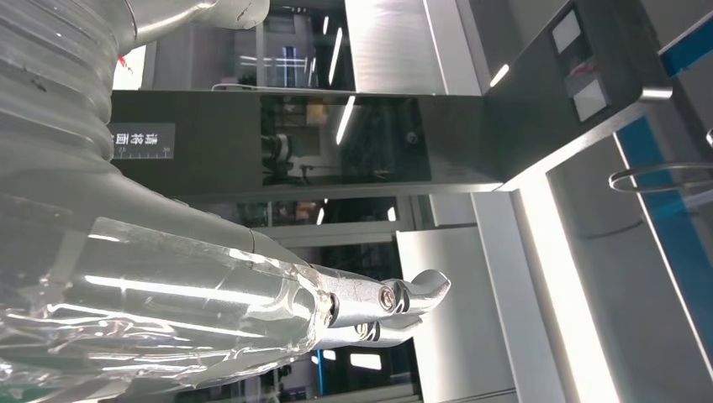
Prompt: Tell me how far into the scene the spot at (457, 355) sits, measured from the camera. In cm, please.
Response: 277.5 cm

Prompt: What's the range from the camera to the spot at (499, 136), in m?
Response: 0.555 m

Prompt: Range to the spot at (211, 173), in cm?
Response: 46.4 cm

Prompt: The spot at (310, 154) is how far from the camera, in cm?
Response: 49.7 cm

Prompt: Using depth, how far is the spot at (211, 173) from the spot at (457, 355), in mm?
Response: 2775 mm

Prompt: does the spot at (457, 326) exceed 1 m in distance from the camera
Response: yep

